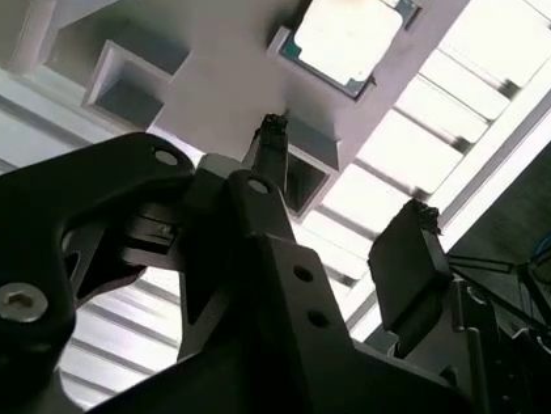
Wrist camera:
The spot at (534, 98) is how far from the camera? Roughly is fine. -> about 288 millimeters
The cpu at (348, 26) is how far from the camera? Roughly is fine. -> about 255 millimeters
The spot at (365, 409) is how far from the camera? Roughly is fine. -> about 67 millimeters
